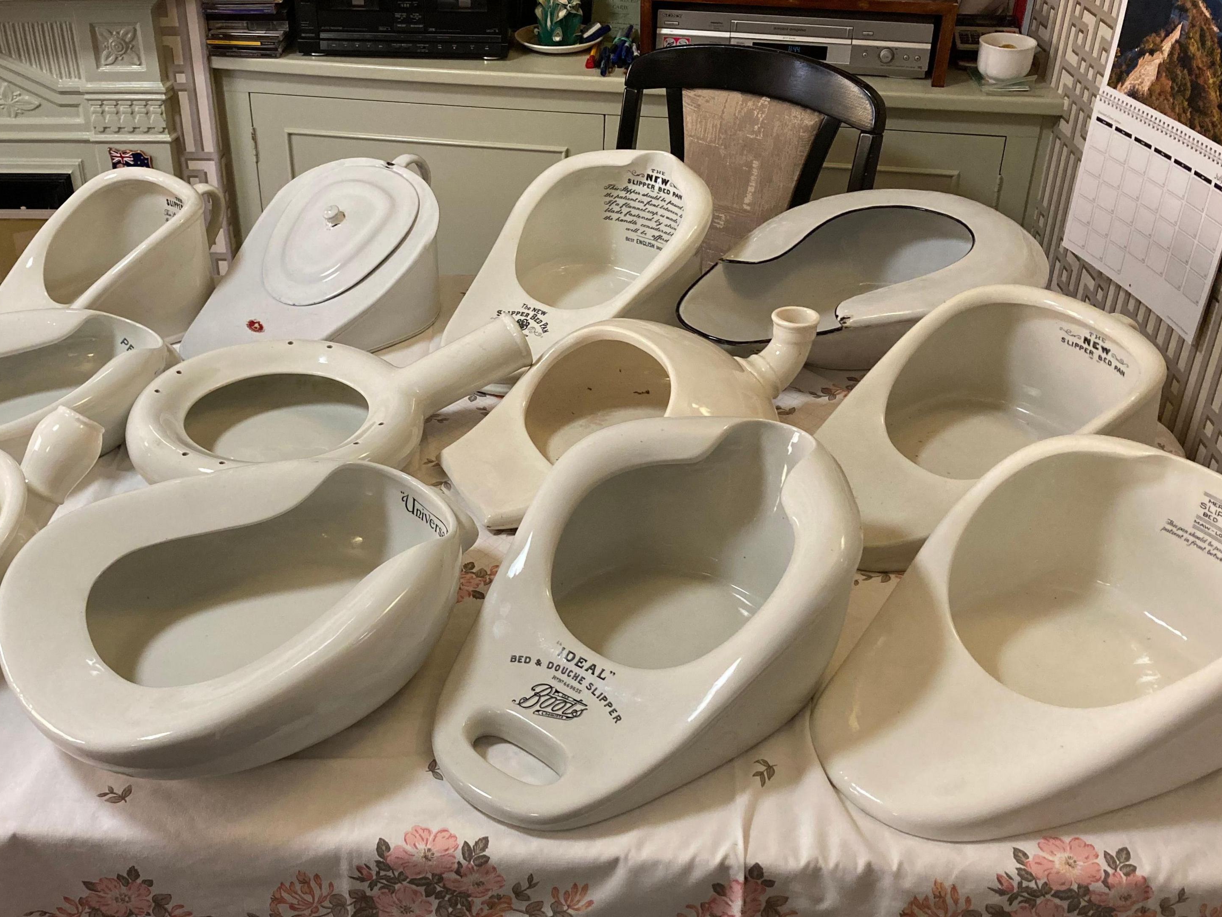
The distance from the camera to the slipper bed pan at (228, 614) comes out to 1.088 m.
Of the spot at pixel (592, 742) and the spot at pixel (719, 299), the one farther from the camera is the spot at pixel (719, 299).
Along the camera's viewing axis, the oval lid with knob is 1.535 m out.
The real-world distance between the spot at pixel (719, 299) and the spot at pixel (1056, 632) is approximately 0.625 m.
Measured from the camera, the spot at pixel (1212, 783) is 0.991 m away.
